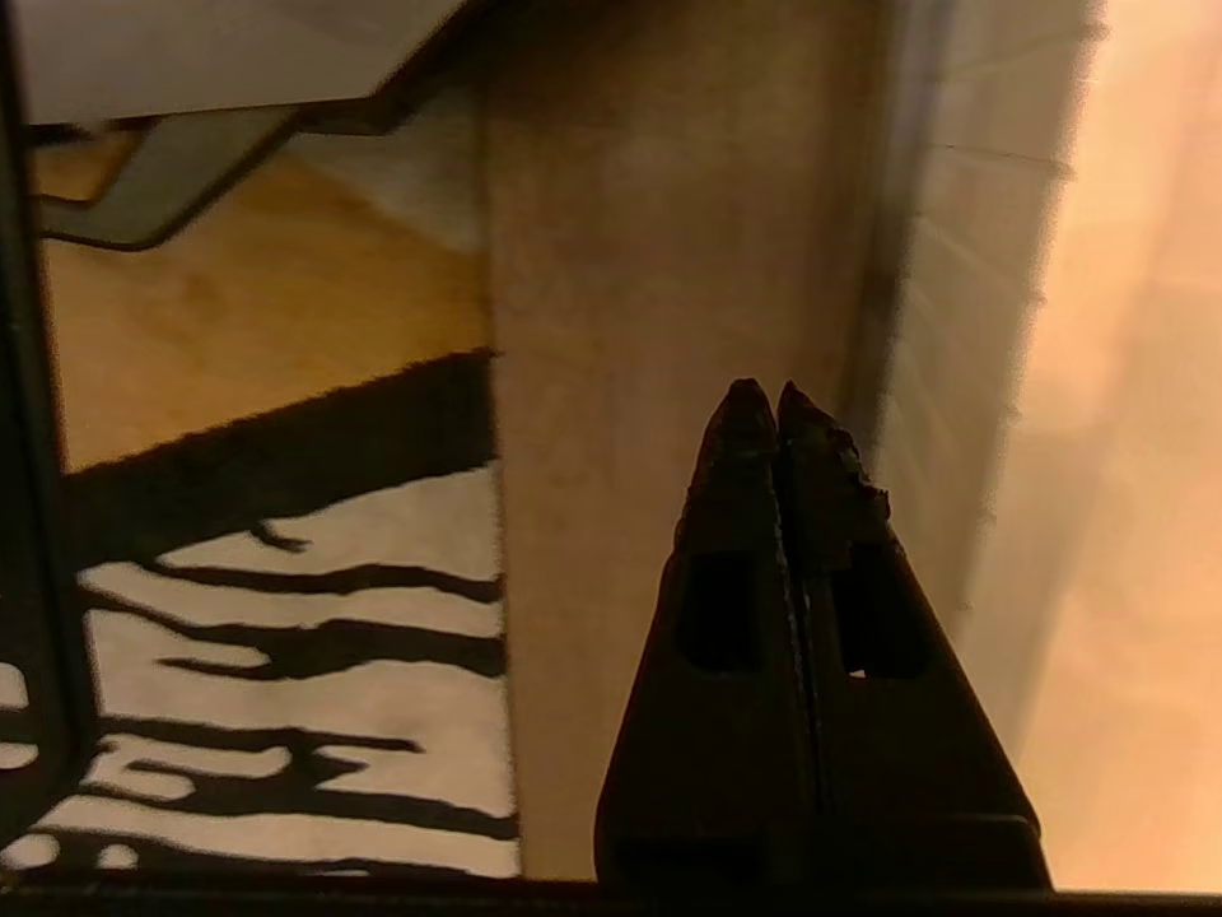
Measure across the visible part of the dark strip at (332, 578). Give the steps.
Real size ≈ 29.0 cm
Edges: (146, 570), (501, 586)
Apparent size = √((501 − 146)² + (586 − 570)²) = 355 px
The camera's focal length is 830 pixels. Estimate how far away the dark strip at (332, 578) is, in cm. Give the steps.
Depth = focal length × real size ÷ apparent size = 830 × 29.0 ÷ 355 = 67.8 cm
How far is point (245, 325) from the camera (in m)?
0.58
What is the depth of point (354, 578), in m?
0.67
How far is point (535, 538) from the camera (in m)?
0.65
